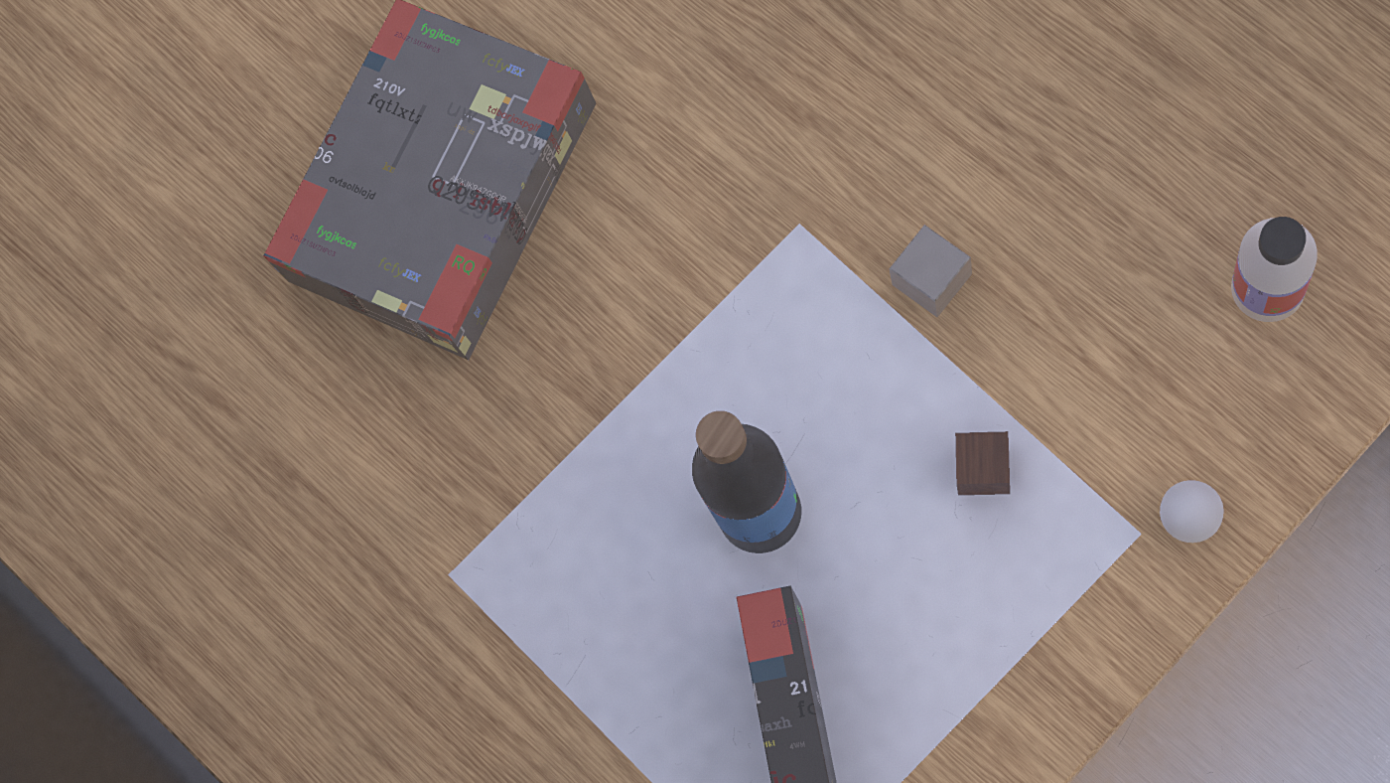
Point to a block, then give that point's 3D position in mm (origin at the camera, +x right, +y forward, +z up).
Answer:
(930, 270), at (166, 1747, 85)

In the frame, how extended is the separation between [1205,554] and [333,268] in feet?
2.126

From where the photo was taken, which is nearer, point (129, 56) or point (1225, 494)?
point (1225, 494)

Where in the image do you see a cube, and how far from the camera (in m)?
[982,463], 1.710 m

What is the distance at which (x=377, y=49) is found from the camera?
1.822 m

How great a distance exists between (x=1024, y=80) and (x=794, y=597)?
43.0cm

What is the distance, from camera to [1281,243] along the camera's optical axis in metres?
1.646

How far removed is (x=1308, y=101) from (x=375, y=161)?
674 millimetres

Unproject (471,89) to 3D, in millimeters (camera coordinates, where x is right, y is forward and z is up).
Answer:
(-163, 1804, 219)

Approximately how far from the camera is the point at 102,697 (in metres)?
1.775

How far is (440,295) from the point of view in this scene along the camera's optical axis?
5.795ft

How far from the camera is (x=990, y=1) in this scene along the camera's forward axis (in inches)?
72.30

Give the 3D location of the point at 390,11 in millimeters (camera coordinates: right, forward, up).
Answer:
(-224, 1829, 280)

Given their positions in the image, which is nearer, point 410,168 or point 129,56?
point 410,168

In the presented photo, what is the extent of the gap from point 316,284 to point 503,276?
0.136 metres

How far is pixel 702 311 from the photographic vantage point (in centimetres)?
180.5

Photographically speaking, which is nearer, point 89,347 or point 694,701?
point 694,701

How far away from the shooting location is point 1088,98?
1.807 meters

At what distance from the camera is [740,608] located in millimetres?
1658
